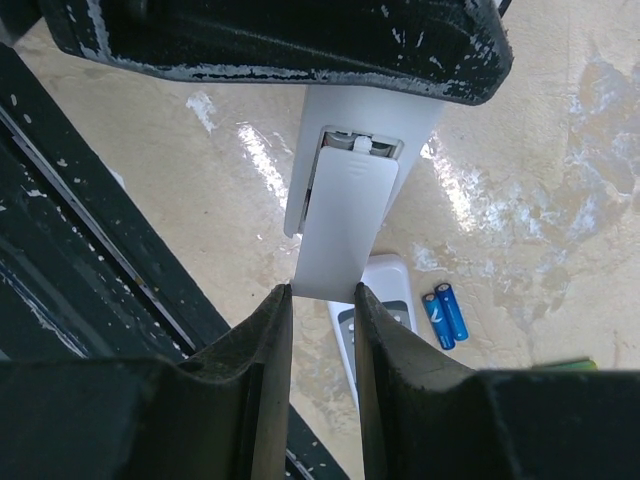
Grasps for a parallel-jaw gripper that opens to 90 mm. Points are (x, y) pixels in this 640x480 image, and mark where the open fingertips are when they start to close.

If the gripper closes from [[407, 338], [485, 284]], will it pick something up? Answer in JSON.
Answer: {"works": true}

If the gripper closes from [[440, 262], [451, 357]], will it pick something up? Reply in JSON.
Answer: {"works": true}

